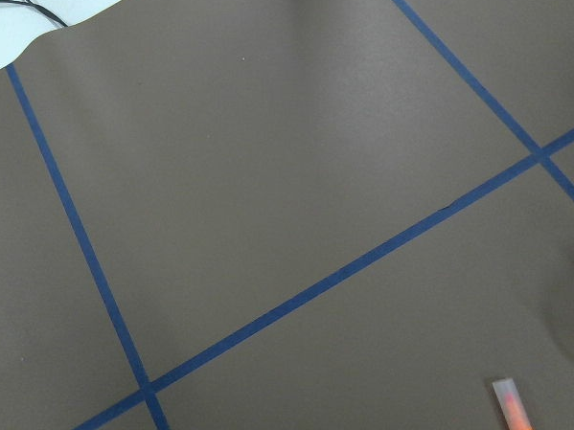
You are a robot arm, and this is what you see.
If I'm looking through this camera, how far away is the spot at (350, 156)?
424 millimetres
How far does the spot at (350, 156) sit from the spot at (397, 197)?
59 millimetres
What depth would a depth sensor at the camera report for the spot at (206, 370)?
381 millimetres
